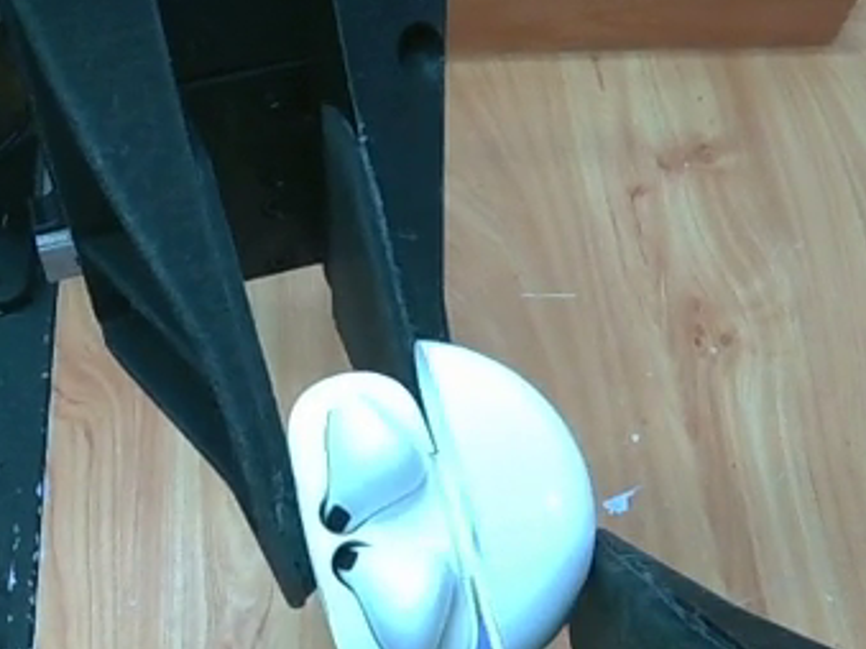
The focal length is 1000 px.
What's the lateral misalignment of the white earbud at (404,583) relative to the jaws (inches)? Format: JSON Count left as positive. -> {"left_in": -0.7}
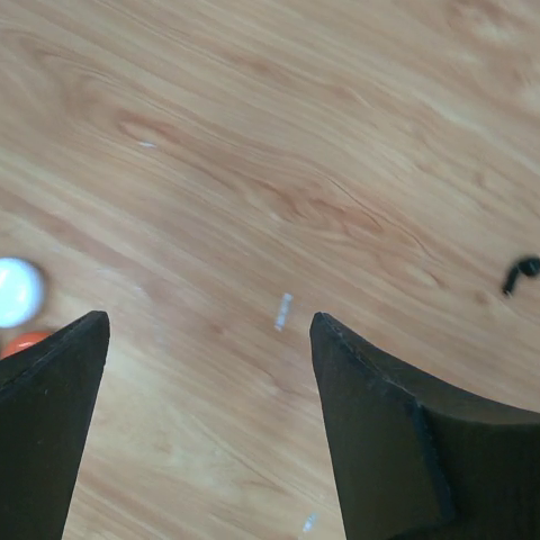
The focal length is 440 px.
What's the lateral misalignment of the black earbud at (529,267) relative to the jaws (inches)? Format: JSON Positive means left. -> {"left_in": -8.4}
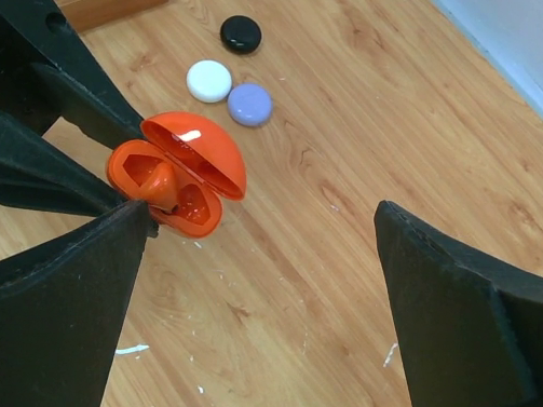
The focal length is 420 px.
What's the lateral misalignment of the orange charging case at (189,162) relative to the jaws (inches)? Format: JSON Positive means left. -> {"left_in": 1.1}
